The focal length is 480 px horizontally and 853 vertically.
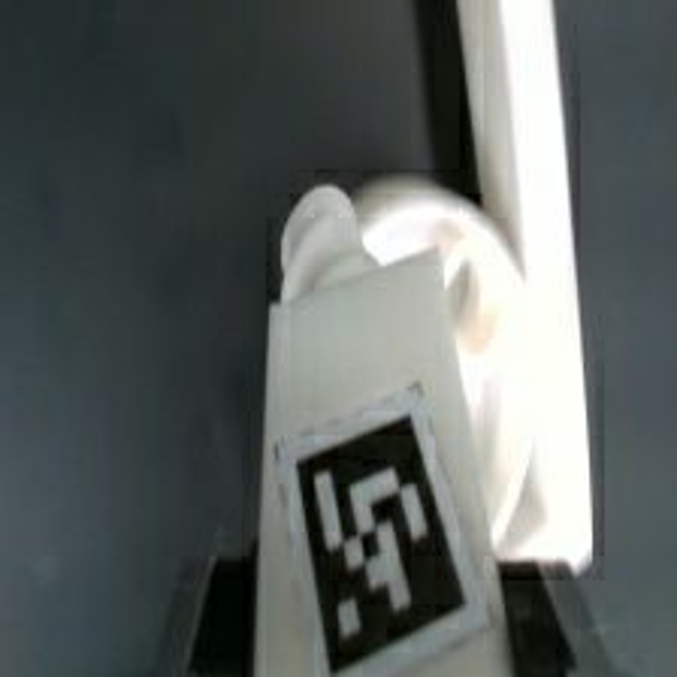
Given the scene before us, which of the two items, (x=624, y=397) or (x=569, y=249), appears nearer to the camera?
(x=569, y=249)

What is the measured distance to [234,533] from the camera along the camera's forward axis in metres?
0.204

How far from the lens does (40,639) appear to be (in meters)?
0.191

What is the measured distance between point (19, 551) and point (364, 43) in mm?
172

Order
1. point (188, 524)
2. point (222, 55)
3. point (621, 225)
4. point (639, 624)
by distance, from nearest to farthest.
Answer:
1. point (222, 55)
2. point (188, 524)
3. point (621, 225)
4. point (639, 624)

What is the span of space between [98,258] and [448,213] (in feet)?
0.413

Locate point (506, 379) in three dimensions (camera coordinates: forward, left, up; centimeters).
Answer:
(20.0, -6.8, -1.1)

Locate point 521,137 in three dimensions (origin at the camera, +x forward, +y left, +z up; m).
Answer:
(0.176, -0.065, 0.040)

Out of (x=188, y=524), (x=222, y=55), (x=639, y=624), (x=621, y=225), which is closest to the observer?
(x=222, y=55)

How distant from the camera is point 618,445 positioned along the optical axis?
249 millimetres

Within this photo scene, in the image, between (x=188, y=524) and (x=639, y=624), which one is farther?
(x=639, y=624)

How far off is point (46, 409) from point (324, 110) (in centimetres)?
12.2

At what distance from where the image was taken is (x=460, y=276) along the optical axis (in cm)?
19.0

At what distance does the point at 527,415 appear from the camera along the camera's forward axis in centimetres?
19.6

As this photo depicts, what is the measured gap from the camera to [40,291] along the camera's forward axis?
17.1 centimetres

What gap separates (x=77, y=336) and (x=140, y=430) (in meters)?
0.030

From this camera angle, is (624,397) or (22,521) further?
(624,397)

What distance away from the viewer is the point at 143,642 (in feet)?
0.663

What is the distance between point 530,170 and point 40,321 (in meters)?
0.181

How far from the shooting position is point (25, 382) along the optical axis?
17.4 centimetres

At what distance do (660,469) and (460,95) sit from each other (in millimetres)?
169

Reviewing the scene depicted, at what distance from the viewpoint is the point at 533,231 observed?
0.600 ft

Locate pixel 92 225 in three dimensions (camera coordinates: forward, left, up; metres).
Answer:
(0.172, 0.090, 0.022)
